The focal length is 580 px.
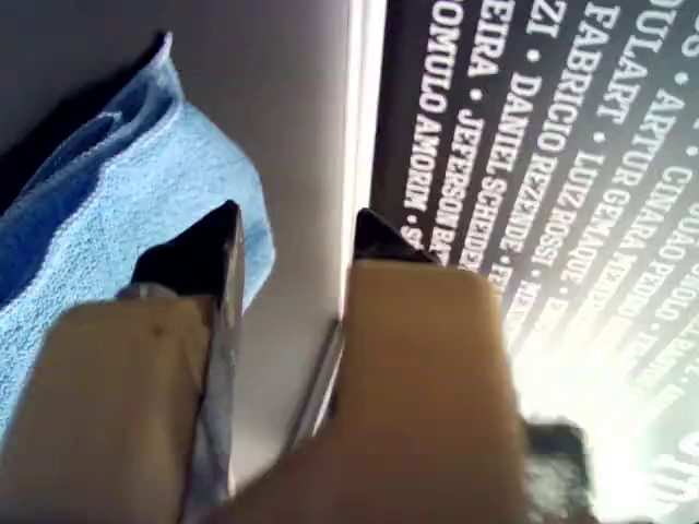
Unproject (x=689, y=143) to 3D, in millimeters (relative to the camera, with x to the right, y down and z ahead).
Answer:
(359, -125, 560)

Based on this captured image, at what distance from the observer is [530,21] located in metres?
0.511

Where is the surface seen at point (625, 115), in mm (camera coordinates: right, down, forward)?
(293, -152, 556)

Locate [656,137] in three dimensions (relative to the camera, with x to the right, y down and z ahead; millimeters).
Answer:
(330, -133, 565)

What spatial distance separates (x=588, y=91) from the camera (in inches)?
21.55

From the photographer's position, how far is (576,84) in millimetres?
547

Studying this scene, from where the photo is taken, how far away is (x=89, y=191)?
15.8 cm

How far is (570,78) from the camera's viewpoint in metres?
0.543

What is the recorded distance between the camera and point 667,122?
21.64 inches

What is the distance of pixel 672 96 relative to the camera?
1.732 ft

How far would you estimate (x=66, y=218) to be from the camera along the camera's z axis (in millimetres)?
154

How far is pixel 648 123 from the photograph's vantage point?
0.556m
